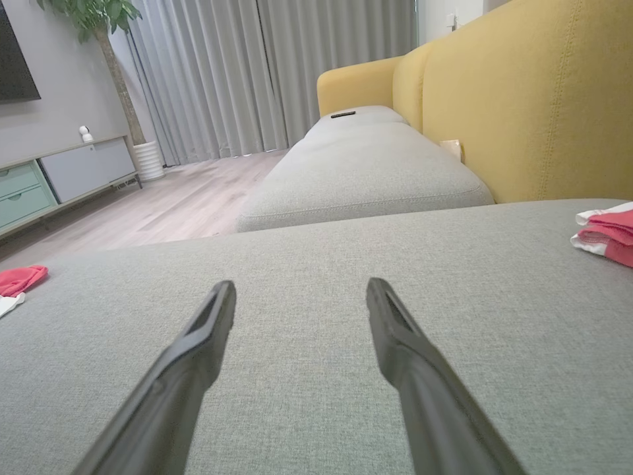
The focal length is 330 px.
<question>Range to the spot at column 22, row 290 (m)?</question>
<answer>0.416 meters</answer>
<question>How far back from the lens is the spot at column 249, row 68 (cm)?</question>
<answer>366.5 centimeters</answer>
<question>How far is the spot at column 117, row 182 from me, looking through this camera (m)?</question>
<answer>2.795 meters</answer>
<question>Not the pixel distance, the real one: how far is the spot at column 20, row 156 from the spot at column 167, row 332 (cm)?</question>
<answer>300.1 centimeters</answer>
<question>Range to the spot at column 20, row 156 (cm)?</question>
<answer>230.7 centimeters</answer>
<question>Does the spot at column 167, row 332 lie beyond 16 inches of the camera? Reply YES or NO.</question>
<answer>NO</answer>
